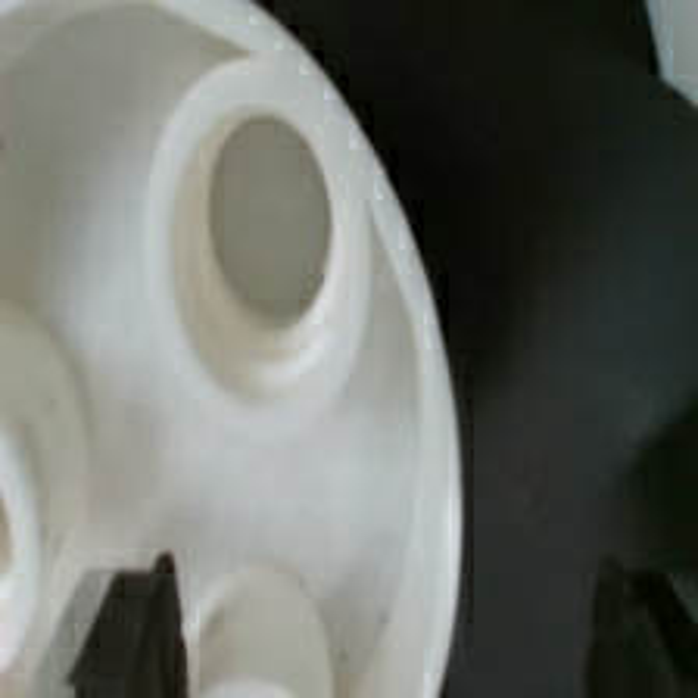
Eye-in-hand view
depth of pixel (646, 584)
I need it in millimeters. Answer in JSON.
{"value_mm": 75}
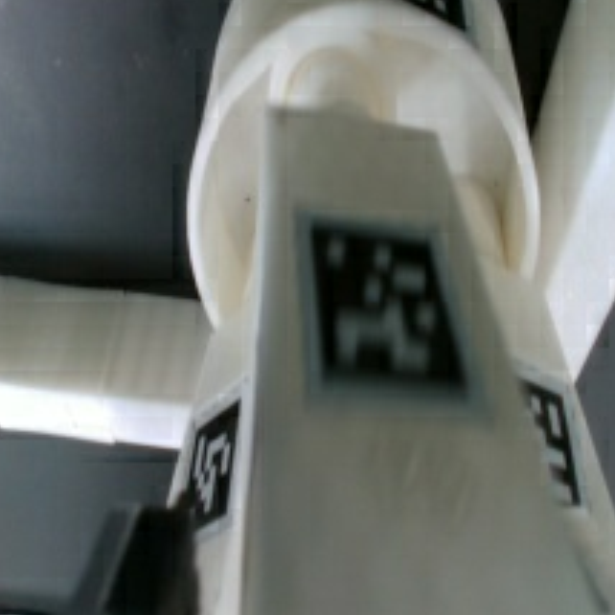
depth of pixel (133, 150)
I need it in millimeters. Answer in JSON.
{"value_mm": 164}
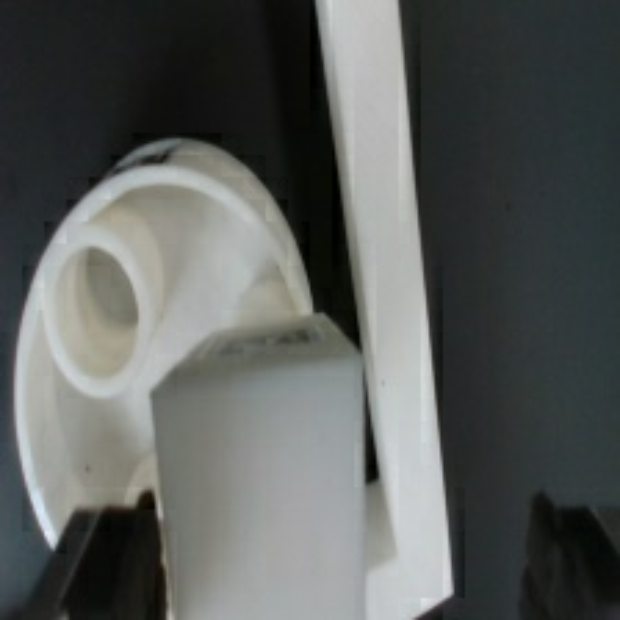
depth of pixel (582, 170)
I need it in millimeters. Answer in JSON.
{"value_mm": 179}
